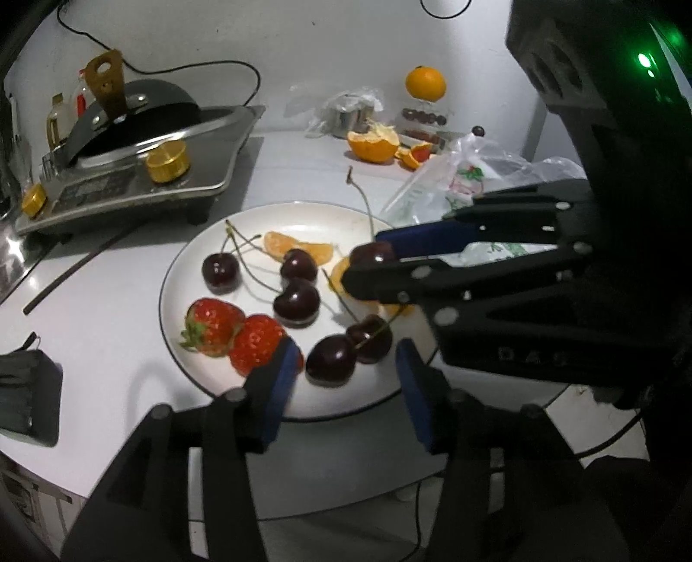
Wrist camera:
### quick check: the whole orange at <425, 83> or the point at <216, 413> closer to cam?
The closer one is the point at <216, 413>.

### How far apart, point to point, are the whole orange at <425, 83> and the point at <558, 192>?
approx 0.52 m

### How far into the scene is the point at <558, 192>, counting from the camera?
I'd say 0.10 m.

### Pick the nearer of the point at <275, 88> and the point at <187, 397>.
That's the point at <187, 397>.

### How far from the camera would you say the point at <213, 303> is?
0.13 m.

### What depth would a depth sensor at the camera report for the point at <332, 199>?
The camera is 0.31 m from the point at <332, 199>.

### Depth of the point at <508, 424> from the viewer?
It's about 0.06 m away.

